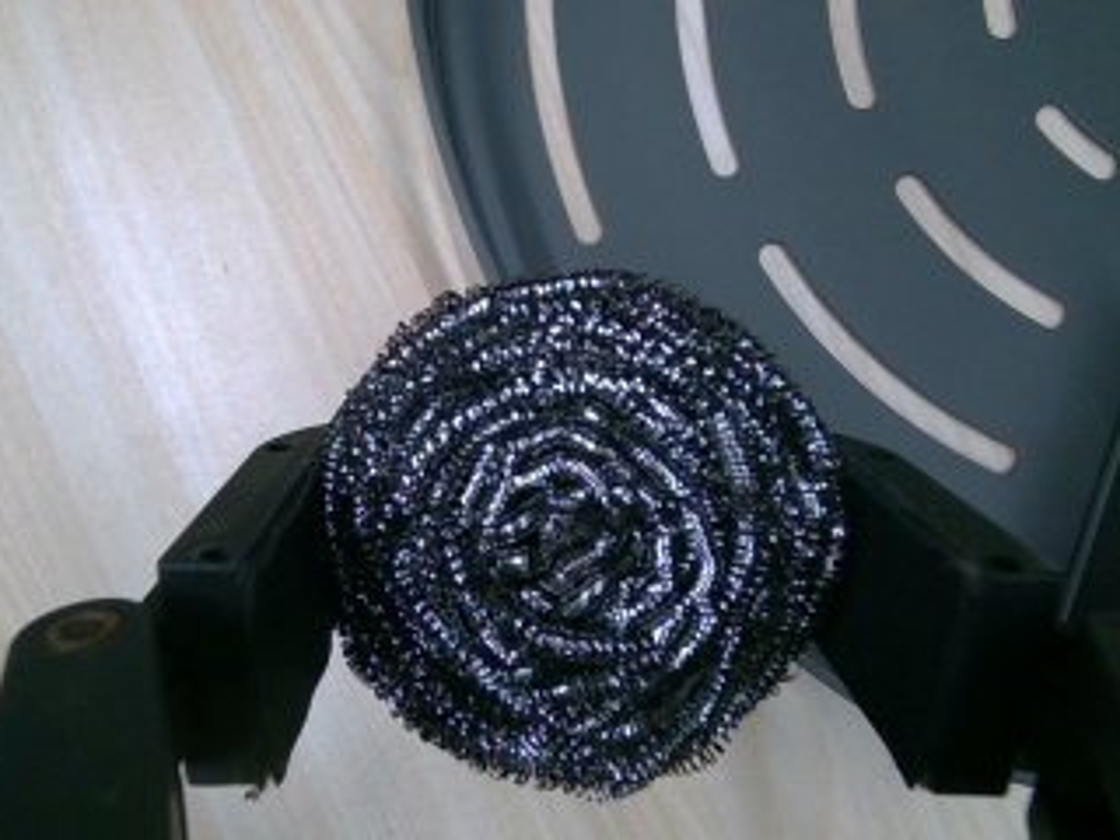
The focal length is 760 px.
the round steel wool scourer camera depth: 3.0 inches
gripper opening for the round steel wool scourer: 2.1 inches
